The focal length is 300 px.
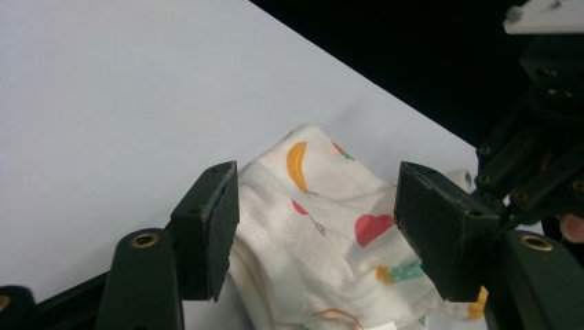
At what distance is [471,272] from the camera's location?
0.237 ft

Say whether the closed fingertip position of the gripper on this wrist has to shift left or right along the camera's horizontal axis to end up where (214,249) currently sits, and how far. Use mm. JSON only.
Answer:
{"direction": "left", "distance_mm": 28}

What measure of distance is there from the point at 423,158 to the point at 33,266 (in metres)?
0.315

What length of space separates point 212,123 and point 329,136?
0.346 feet

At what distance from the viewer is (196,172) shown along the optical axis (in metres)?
0.178

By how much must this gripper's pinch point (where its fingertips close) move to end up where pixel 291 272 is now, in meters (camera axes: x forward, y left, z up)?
(0.012, 0.010, -0.038)

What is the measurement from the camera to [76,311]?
0.188ft

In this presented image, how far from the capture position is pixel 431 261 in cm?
8.4

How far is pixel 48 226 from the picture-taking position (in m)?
0.125

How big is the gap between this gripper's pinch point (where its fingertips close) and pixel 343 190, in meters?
0.109

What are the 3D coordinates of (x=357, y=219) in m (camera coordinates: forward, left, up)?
(0.188, -0.041, -0.034)

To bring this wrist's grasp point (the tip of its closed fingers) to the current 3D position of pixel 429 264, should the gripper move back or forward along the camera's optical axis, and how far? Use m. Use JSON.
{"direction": "back", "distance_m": 0.029}

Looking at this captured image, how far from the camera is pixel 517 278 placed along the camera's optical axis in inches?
2.22

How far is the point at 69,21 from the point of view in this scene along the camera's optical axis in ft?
0.773

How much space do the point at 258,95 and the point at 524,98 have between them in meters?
0.196

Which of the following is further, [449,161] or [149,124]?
[449,161]

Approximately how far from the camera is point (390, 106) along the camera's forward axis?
0.384 metres

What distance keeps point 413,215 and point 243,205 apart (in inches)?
2.87

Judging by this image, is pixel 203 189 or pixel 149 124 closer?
pixel 203 189

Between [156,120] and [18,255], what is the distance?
0.346 feet

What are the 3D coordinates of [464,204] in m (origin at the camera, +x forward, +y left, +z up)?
(0.074, -0.043, -0.010)

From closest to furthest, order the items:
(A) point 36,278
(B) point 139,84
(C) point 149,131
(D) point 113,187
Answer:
(A) point 36,278
(D) point 113,187
(C) point 149,131
(B) point 139,84

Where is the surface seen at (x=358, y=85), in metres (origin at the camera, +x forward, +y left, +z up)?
(0.390, -0.087, 0.104)

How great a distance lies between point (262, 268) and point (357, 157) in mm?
163

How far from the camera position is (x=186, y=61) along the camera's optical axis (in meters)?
0.264

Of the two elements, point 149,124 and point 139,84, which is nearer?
point 149,124

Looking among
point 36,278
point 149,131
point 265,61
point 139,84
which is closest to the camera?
point 36,278
